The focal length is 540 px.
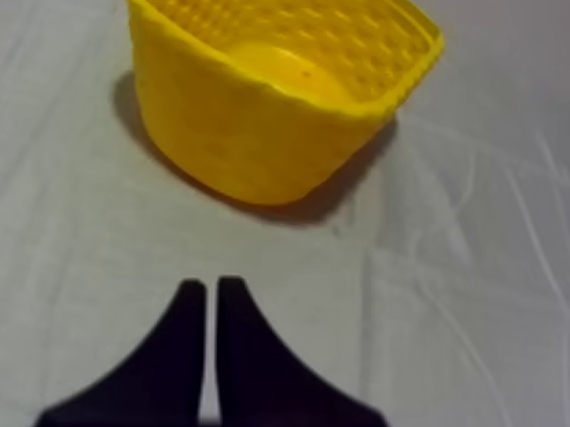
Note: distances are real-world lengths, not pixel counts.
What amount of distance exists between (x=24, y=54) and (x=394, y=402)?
366 mm

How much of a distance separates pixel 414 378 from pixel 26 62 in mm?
357

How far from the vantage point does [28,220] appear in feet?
0.936

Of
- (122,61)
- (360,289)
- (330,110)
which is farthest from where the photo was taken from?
(122,61)

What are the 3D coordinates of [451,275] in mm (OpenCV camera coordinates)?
(122, 45, 376)

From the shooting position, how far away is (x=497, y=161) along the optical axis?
0.498 meters

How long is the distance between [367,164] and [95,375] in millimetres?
266

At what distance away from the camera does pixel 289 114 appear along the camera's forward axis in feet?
0.881

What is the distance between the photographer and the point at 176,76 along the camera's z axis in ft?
0.931

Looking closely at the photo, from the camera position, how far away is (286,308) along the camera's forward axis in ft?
1.022

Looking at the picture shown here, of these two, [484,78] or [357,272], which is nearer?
[357,272]

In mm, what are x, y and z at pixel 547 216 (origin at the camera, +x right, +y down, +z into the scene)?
(254, 4, 472)

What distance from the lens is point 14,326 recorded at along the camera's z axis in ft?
0.801

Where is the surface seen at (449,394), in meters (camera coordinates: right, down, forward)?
(0.105, 0.114, 0.312)

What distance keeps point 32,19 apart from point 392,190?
335mm

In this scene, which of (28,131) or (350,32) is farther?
(350,32)

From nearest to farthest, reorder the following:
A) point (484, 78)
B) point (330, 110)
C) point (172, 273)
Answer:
point (330, 110), point (172, 273), point (484, 78)

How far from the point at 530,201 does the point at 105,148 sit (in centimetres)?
38.4

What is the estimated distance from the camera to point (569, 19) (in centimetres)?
63.1

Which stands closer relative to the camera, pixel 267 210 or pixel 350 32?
pixel 267 210

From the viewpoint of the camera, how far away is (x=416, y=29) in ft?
1.292

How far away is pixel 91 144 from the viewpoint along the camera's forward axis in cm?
33.8

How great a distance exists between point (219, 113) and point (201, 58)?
0.034 metres
